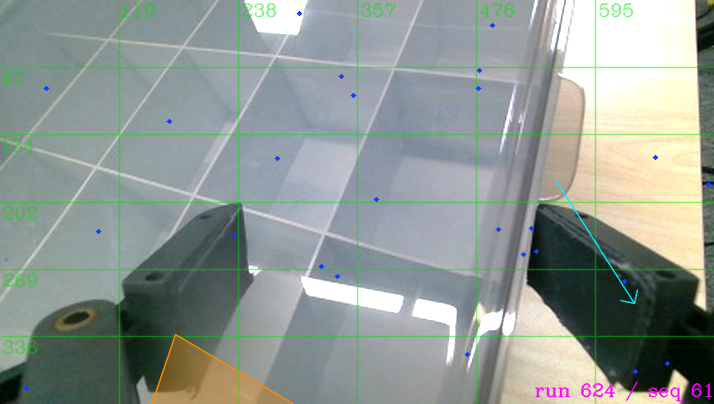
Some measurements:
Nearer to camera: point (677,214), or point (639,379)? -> Point (639,379)
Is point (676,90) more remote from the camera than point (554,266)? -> Yes
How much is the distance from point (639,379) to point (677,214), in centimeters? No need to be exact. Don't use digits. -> Thirteen centimetres
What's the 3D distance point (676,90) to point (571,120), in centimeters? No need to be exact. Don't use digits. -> Five centimetres
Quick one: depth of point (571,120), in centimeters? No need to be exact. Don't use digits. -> Nineteen centimetres
